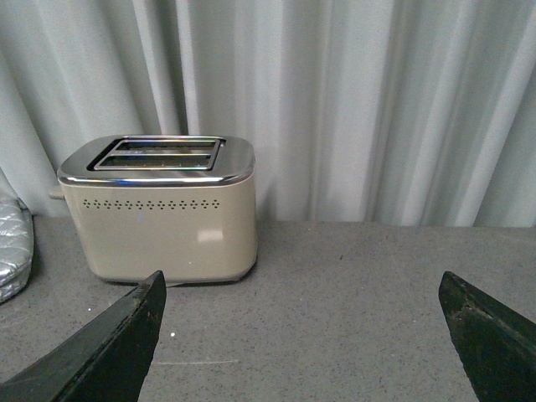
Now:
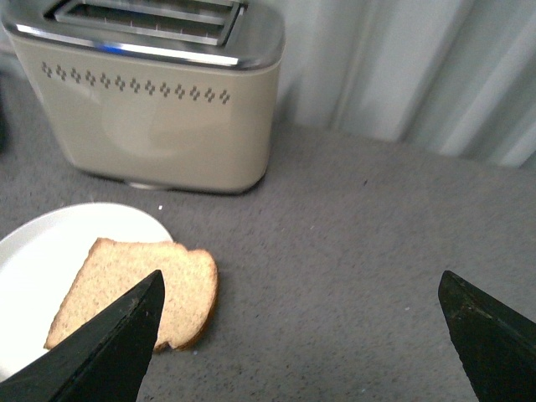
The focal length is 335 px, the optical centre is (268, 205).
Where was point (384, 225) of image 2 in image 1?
[362, 289]
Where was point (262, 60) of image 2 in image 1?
[240, 175]
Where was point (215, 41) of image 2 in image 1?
[205, 167]
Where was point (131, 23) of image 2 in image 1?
[144, 165]
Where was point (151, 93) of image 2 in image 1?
[162, 208]
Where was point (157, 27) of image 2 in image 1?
[163, 164]
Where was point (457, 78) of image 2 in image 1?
[396, 165]
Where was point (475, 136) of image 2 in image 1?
[425, 207]
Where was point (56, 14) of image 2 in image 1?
[94, 166]
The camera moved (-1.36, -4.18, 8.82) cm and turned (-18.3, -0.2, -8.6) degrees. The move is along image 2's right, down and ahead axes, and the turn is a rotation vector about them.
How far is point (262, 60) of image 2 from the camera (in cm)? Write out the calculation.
Same point in image 1: (240, 175)
Lens distortion: small
Corrected for the turn = (240, 175) rotated by (18.3, 0.2, 8.6) degrees = (253, 56)
Disparity in x = 253 - 262 = -9 px, too small to triangulate
Estimated depth ≈ 29.0 cm
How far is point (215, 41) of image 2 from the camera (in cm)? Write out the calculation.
Same point in image 1: (205, 167)
Lens distortion: small
Corrected for the turn = (205, 167) rotated by (18.3, 0.2, 8.6) degrees = (216, 41)
Disparity in x = 216 - 215 = 1 px, too small to triangulate
Estimated depth ≈ 29.4 cm
